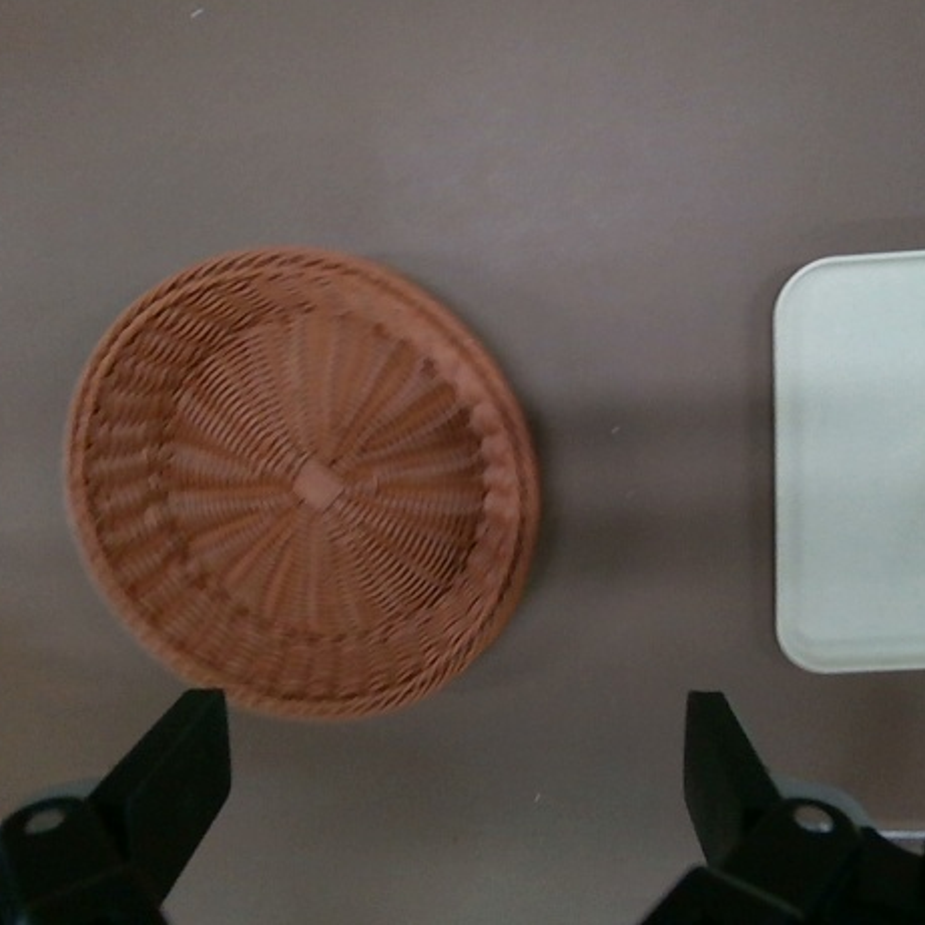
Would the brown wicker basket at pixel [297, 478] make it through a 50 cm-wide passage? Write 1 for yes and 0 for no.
1
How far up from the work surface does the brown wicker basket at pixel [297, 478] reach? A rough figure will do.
Around 6 cm
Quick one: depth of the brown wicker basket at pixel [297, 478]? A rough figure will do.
Around 51 cm
